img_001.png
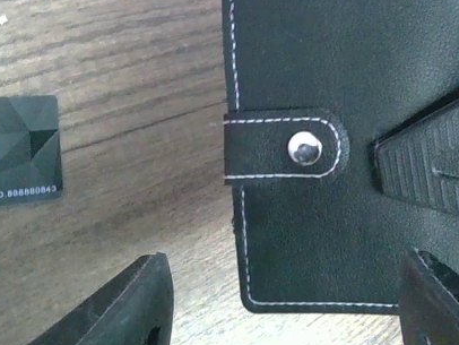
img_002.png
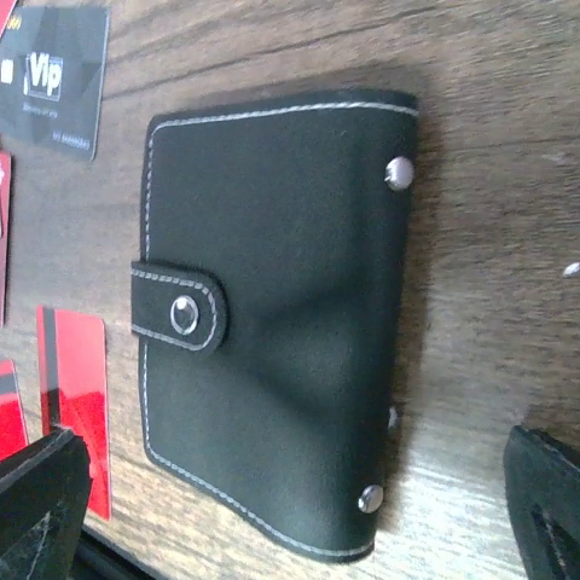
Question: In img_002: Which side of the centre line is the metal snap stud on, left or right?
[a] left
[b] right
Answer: [a] left

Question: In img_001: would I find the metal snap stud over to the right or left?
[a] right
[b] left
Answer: [a] right

